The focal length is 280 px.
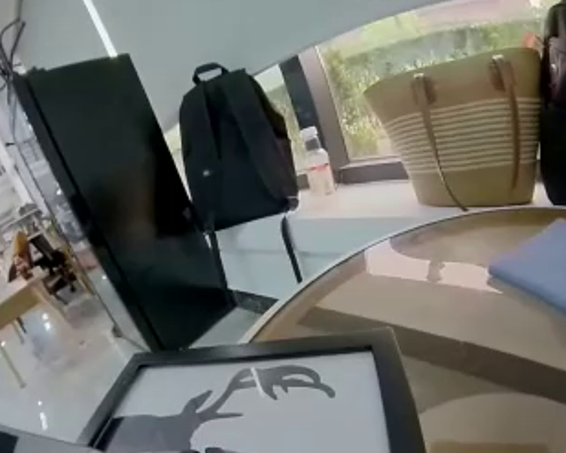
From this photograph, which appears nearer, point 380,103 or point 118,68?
point 380,103

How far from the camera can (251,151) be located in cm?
85.3

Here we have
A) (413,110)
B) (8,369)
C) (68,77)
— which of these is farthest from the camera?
(8,369)

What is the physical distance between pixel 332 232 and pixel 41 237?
11.510 ft

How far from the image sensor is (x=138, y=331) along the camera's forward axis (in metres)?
0.896

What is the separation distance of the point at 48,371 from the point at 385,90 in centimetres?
202.7

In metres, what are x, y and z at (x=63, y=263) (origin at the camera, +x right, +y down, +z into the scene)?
(-2.428, 0.280, 2.459)

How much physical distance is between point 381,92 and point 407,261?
452 mm

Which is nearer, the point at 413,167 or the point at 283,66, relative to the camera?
the point at 413,167

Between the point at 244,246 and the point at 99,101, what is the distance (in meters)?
0.714

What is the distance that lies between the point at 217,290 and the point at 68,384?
96.8 cm

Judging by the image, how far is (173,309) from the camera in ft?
3.281

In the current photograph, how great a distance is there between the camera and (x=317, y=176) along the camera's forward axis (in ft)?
2.658

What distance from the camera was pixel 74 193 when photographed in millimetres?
732

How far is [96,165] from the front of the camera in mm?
792

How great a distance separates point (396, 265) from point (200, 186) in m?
0.757

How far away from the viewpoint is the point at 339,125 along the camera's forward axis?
1003 millimetres

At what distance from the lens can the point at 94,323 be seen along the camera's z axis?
1.575 meters

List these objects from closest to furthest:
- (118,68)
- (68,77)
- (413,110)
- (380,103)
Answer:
(413,110), (380,103), (68,77), (118,68)

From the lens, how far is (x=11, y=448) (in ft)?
0.190

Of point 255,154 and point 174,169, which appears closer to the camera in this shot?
point 255,154

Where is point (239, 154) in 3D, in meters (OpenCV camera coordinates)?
(-0.129, -0.225, 0.880)

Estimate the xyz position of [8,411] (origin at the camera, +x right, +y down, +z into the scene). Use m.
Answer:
(-1.489, 0.951, 0.786)
